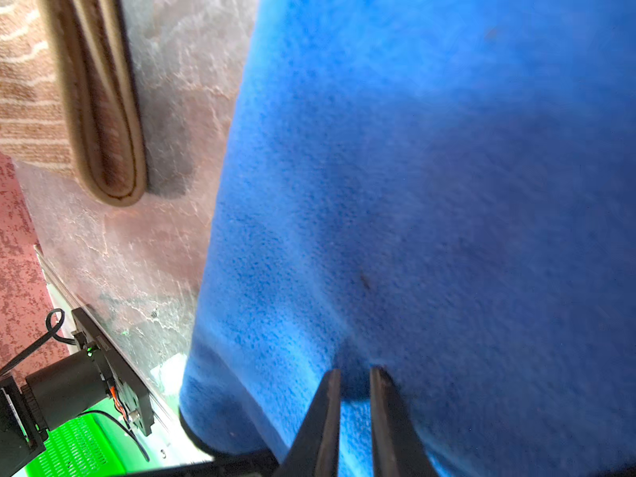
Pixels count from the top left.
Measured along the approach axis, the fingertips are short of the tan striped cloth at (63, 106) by 80 mm.
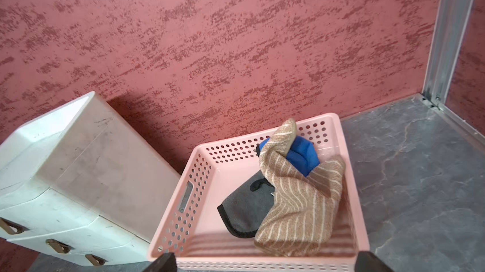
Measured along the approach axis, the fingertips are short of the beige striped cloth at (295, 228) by 143 mm.
